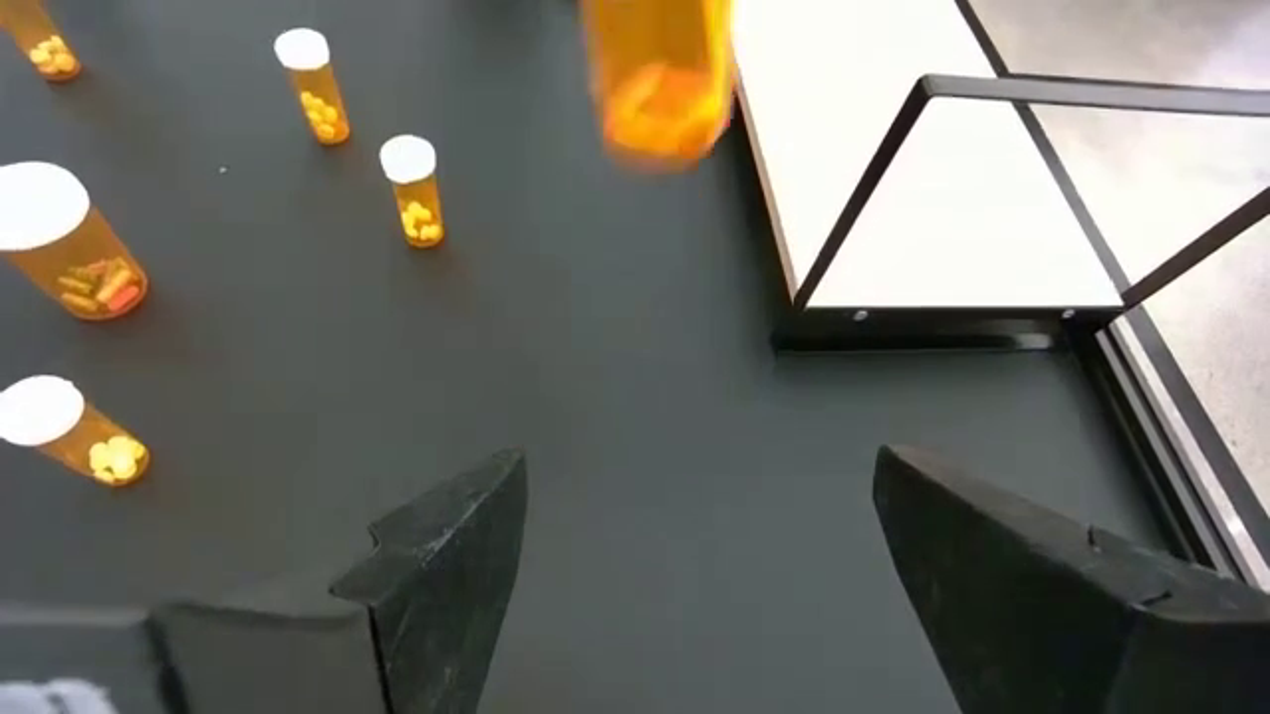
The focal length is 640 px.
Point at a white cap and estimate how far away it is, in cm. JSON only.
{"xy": [42, 189], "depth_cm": 28.2}
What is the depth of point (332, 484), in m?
0.301
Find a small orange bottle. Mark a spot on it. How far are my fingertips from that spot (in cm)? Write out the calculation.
Where the fingertips would meet: at (699, 468), depth ≈ 10.9 cm
Small orange bottle: at (659, 40), depth ≈ 15.7 cm
Forward = object depth - fingertip depth = 15.7 - 10.9 = 4.8 cm
Right of the fingertips ≈ -0.5 cm
Down from the fingertips ≈ -9.7 cm
Distance = sqrt(forward^2 + right^2 + down^2) = sqrt(4.8^2 + (-0.5)^2 + (-9.7)^2) = 10.8 cm
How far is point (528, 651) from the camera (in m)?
0.279
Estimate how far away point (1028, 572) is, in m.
0.070
